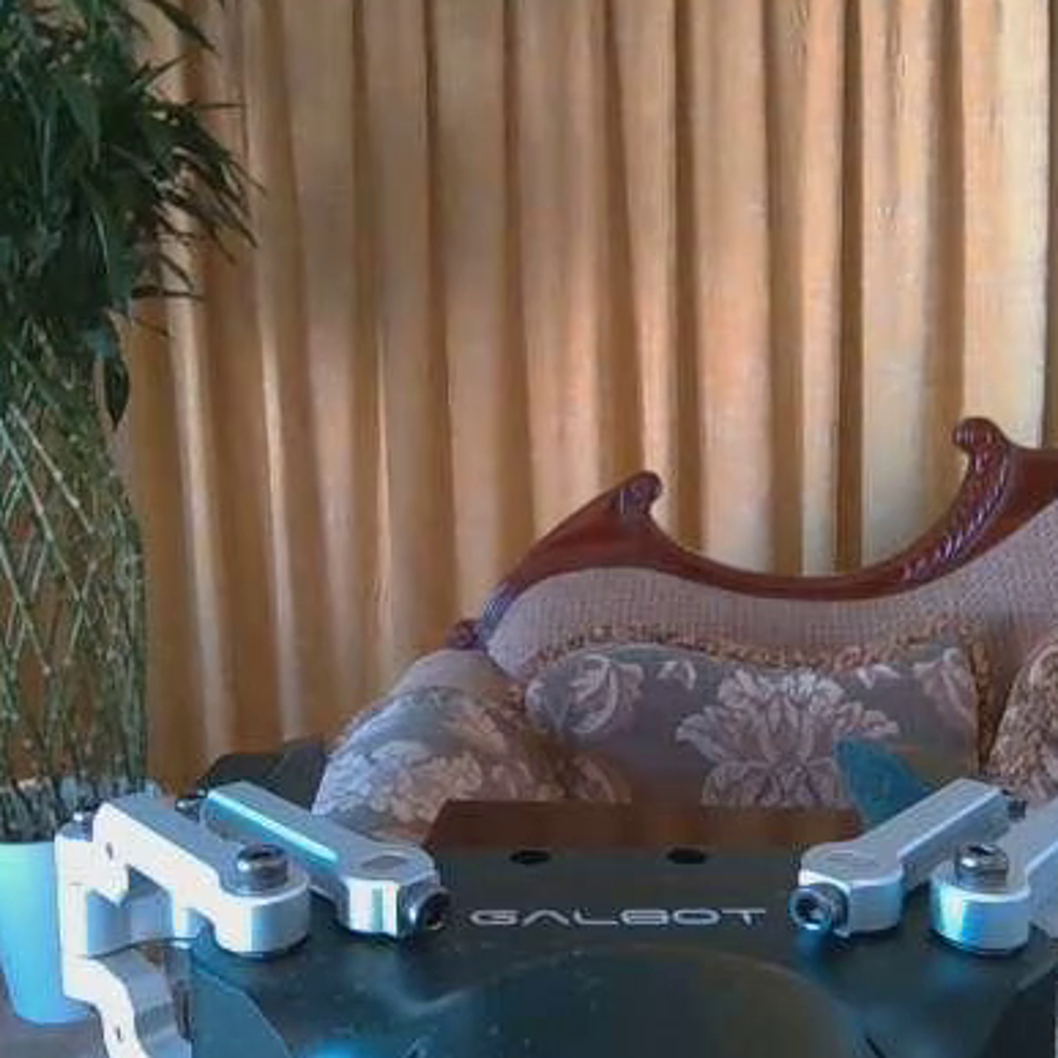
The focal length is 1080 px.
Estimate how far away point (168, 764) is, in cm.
259.2
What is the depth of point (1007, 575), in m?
1.75
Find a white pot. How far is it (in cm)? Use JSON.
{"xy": [17, 873], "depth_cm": 178.5}
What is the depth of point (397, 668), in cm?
252.4
